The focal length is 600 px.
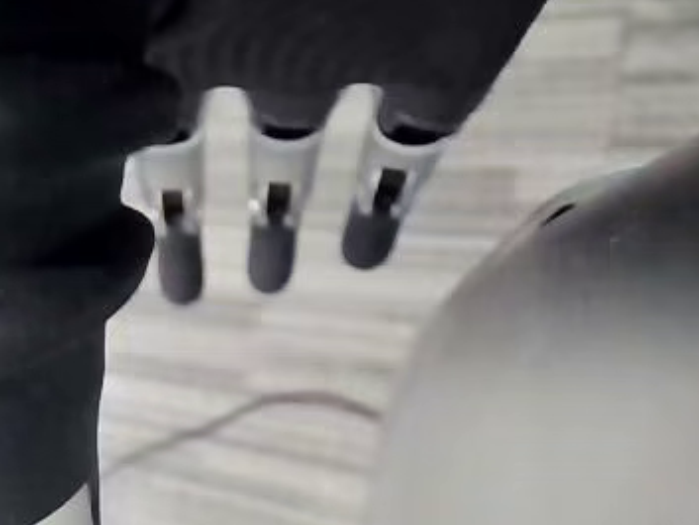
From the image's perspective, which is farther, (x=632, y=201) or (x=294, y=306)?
(x=294, y=306)

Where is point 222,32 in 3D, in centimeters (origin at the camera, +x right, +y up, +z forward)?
(-1.4, 2.4, 6.7)

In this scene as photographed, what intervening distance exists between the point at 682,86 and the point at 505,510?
20.07 inches

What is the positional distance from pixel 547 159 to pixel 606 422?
46.6 cm

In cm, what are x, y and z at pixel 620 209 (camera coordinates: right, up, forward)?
(7.1, 1.3, 18.0)

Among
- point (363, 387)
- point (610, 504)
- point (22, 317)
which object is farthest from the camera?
point (363, 387)

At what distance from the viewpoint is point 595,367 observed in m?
0.142

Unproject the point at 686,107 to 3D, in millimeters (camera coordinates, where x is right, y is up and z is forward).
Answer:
(262, 117, 555)

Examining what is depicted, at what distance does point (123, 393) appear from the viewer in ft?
2.081

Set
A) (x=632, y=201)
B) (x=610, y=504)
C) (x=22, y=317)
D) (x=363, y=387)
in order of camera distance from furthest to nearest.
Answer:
(x=363, y=387) > (x=632, y=201) > (x=610, y=504) > (x=22, y=317)

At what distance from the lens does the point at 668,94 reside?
56.1cm

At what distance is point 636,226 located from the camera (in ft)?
0.541

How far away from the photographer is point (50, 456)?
0.057 meters

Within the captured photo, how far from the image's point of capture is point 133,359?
0.640m

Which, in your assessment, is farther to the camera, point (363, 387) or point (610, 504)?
point (363, 387)

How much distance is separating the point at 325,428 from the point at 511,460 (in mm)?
442

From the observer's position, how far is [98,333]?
60 millimetres

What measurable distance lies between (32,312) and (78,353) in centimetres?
1.0

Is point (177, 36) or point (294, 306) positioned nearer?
point (177, 36)

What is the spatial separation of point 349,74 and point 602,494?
0.098m

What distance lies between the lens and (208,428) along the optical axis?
0.601 meters

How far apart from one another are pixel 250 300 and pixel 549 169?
0.295 metres

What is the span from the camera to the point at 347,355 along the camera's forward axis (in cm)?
58.0
